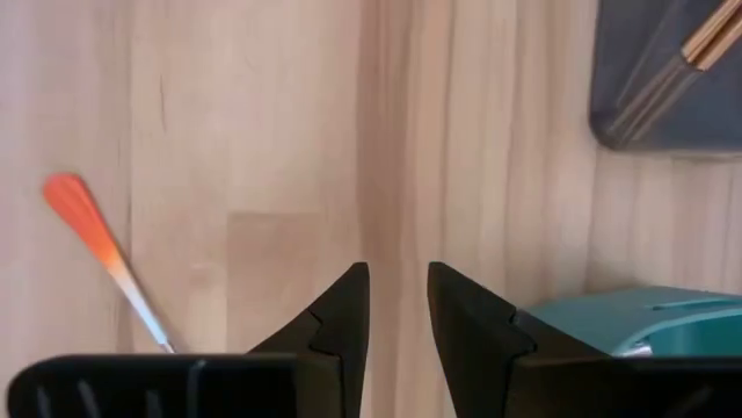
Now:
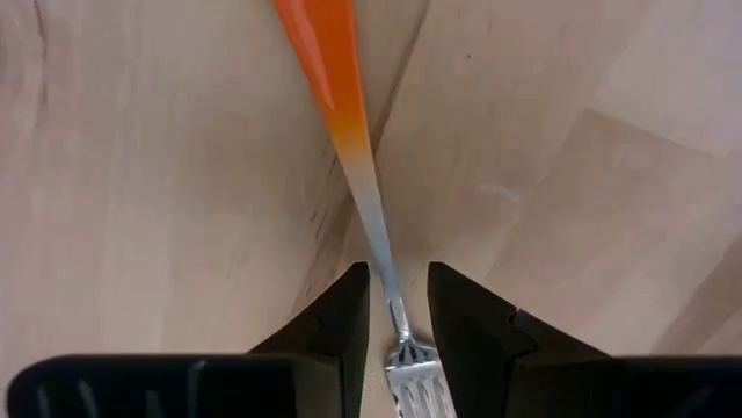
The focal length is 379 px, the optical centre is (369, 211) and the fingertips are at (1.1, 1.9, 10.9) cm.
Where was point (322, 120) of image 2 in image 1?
[90, 250]
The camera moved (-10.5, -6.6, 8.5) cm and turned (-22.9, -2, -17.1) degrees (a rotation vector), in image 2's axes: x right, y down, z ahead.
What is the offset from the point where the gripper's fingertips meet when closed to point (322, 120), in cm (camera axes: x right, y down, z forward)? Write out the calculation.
Match in image 1: (90, 250)
Lens distortion: small
With the camera's turn undone = (90, 250) rotated by (22.9, 2, 17.1) degrees = (112, 9)
Shift in x = 112 - 322 = -210 px
Pixels from centre = 112 - 369 = -257 px
Depth = (focal length * move right - pixels from centre * move ahead) / shift = (379 * (-10.5) - (-257) * 8.5) / (-210) = (-3979.5 - (-2184.5)) / (-210) = -1795 / (-210) = 8.5 cm
Right of the camera = (x - centre x) * depth / focal length = (322 - 369) * 8.5 / 379 = -1.1 cm
Down from the camera = (y - centre y) * depth / focal length = (120 - 211) * 8.5 / 379 = -2.0 cm
From the fingertips = (right, down, depth) - fingertips = (-1.1, -2.0, 8.5) - (1.1, 1.9, 10.9) = (-2.2, -3.9, -2.4) cm
Is that point where the fingertips would close? no
